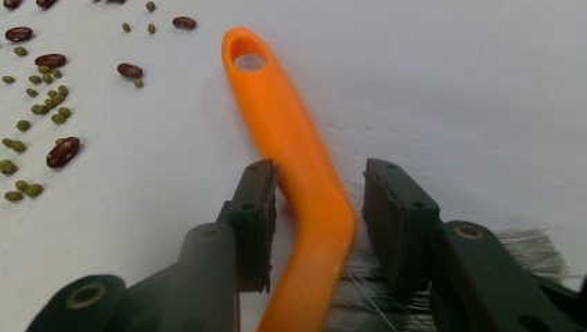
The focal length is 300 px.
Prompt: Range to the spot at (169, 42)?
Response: It's 6.6 inches away.

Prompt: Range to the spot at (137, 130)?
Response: It's 5.4 inches away.

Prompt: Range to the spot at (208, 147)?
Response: It's 5.1 inches away.

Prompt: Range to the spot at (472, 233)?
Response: It's 2.6 inches away.

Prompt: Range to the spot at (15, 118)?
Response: It's 5.8 inches away.

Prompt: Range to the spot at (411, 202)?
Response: It's 2.8 inches away.

